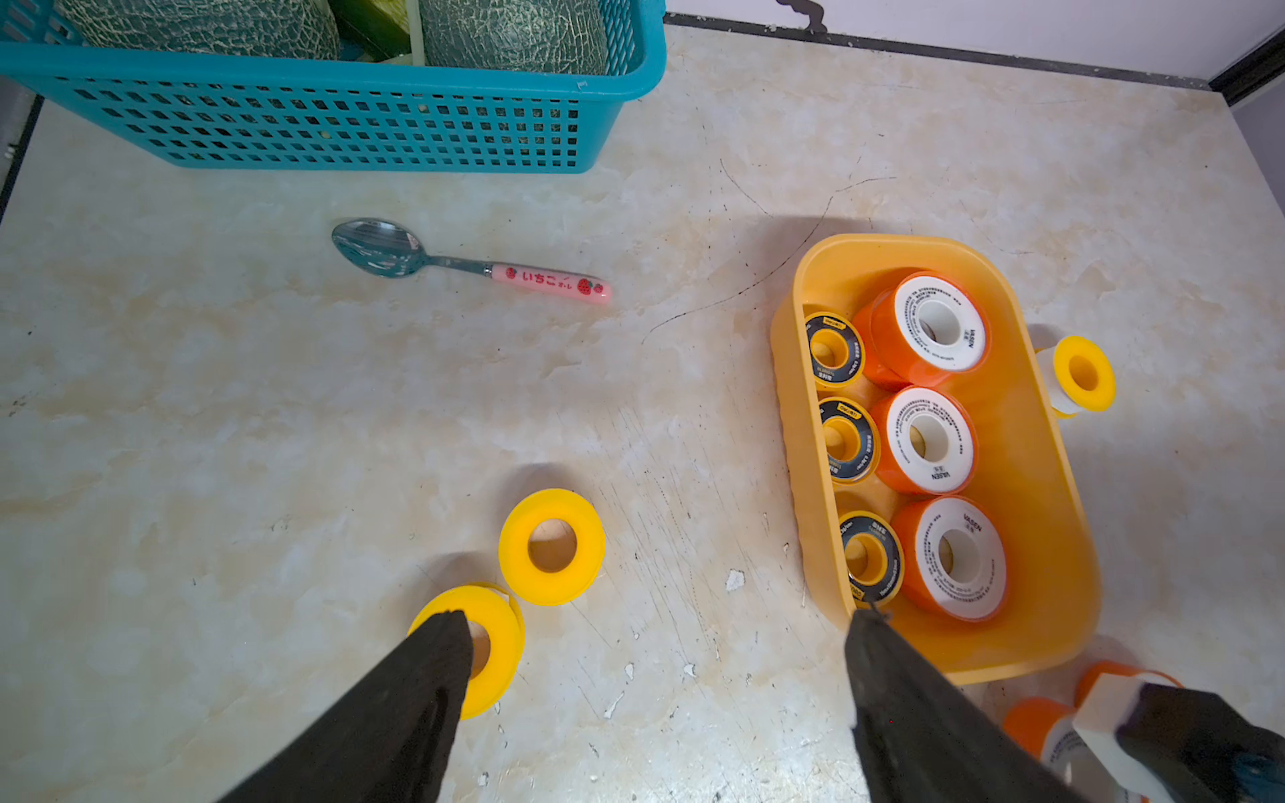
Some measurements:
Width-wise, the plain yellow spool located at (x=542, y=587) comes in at 0.056 m.
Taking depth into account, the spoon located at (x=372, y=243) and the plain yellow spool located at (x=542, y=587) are 0.221 m apart.
